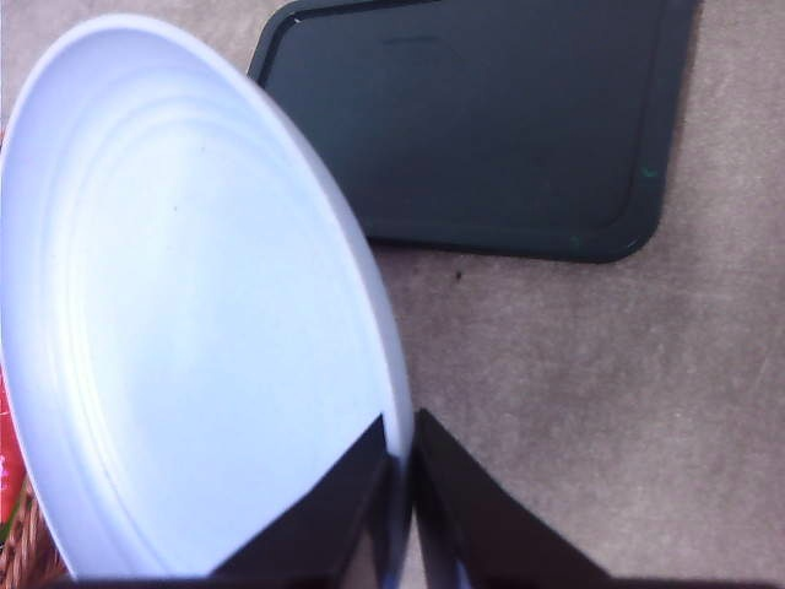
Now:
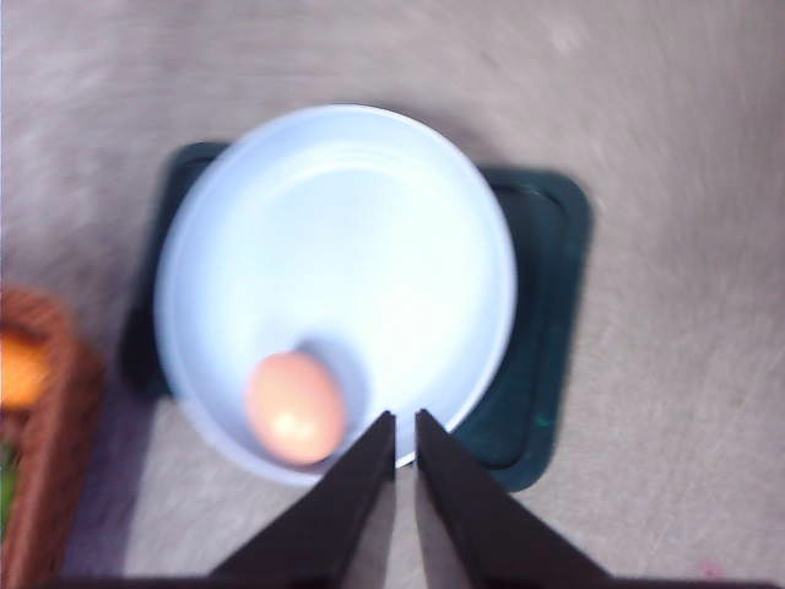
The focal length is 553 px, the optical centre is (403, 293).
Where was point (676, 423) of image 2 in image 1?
out of view
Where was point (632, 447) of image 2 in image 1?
[762, 191]
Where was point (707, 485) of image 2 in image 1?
out of view
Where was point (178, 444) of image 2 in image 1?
hidden
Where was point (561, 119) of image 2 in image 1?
out of view
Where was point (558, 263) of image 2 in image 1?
[662, 21]
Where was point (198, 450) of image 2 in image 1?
hidden
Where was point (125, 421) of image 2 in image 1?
hidden
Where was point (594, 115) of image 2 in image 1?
out of view
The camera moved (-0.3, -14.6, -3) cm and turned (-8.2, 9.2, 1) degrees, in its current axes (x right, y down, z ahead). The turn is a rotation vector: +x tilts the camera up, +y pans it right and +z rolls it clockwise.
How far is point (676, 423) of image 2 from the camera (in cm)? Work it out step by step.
Match in image 1: out of view, so can't triangulate
Depth ≈ 25.6 cm
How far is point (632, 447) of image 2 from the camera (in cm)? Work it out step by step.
Match in image 1: (762, 191)
Lens distortion: small
With the camera's turn undone = (762, 191) rotated by (8.2, -9.2, -1) degrees = (655, 114)
Parallax in y = 114 − 447 = -333 px
Pixels from centre = 114 − 293 = -179 px
Depth = (focal length × move down − pixels from centre × move ahead) / parallax = (553 × (-14.6) − (-179) × (-3)) / (-333) = (-8073.8 − 537) / (-333) = -8610.8 / (-333) = 25.9 cm
